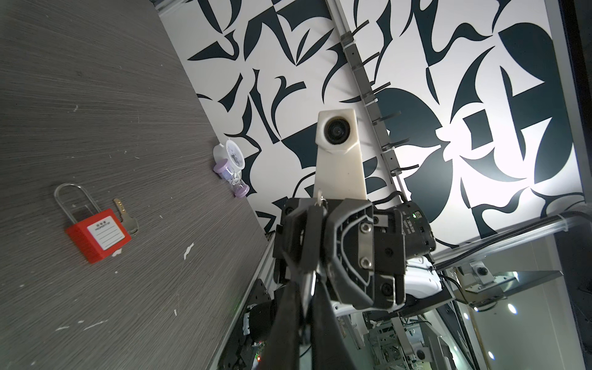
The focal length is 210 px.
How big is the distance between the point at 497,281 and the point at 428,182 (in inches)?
12.59

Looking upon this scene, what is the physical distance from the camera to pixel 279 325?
7.1 cm

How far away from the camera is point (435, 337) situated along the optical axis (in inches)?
23.19

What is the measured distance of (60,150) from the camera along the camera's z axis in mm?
246

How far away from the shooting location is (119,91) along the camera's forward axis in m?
0.349

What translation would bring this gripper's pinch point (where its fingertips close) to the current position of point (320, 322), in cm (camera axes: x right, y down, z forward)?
(0.6, -0.8, -2.9)

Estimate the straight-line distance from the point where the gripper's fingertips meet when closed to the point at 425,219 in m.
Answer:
0.180

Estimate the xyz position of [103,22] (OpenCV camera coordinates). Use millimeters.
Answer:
(-362, -262, 374)

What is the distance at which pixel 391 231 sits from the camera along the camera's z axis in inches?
6.30

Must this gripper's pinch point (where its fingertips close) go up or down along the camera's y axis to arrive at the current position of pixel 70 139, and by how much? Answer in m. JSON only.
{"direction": "up", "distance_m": 0.095}

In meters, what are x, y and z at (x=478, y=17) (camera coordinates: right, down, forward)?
(0.460, -0.392, 0.541)

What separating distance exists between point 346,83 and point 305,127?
0.548 feet

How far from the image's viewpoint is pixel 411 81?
0.587 m

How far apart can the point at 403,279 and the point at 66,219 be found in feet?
1.131

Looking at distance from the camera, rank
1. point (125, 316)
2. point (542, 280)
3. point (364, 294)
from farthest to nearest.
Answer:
point (542, 280)
point (125, 316)
point (364, 294)

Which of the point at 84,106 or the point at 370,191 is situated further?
the point at 370,191

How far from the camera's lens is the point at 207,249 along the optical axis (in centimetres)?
40.7

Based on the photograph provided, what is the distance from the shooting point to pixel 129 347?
23.8 centimetres

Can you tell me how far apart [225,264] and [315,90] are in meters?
0.495

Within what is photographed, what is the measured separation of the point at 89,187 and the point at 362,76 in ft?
1.964

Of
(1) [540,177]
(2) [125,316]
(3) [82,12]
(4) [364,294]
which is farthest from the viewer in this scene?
(1) [540,177]

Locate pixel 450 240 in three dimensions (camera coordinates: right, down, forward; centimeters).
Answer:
(47.7, 19.1, 67.0)

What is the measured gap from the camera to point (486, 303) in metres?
0.497

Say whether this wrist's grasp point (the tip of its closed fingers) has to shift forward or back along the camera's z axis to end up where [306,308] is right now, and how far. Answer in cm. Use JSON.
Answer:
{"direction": "back", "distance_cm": 1.7}

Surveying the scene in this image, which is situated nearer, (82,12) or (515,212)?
(82,12)

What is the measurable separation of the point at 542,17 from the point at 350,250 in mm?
822

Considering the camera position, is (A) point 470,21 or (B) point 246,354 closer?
(B) point 246,354
